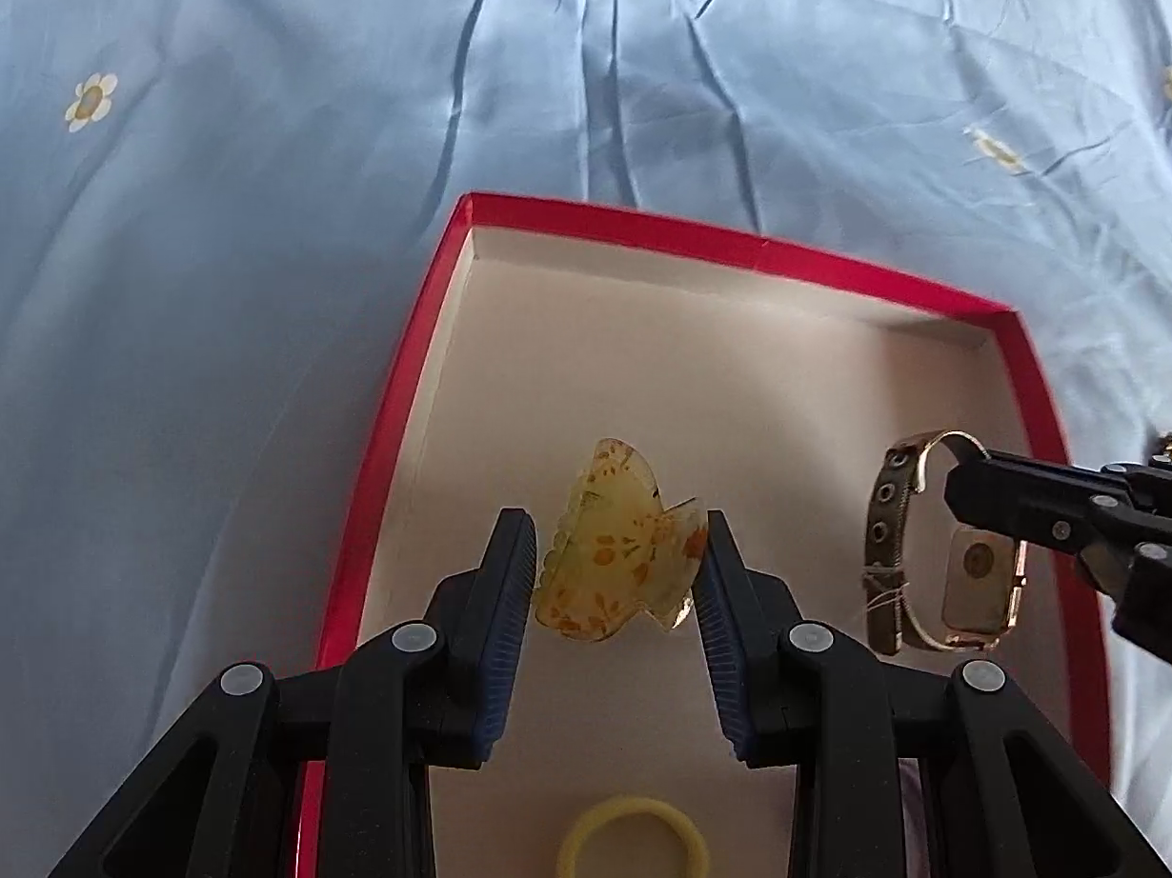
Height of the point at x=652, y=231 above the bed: 1.0 inches
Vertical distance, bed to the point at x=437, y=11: 0.8 inches
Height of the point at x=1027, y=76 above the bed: 1.1 inches
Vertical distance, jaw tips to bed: 0.9 inches
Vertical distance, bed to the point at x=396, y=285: 0.0 inches
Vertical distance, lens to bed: 6.0 inches
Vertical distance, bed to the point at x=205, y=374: 0.0 inches
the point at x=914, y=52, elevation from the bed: 0.7 inches
